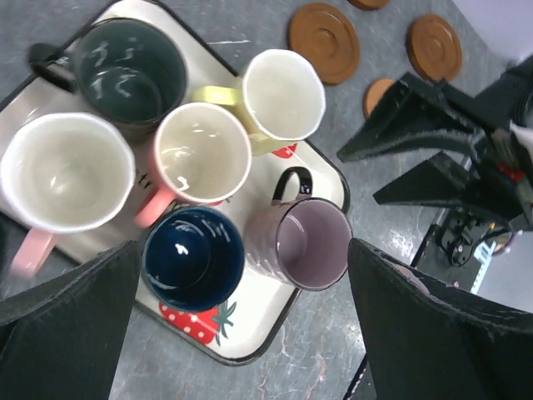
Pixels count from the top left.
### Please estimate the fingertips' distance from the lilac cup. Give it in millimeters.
Roughly 278 mm

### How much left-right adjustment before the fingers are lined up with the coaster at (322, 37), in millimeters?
Right 106 mm

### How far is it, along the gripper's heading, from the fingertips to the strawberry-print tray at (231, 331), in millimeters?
Roughly 61 mm

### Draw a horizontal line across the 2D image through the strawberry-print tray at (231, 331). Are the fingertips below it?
No

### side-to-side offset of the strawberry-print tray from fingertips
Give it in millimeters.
Left 14 mm

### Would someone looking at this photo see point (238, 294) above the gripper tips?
No

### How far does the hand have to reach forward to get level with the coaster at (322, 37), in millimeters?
Roughly 387 mm

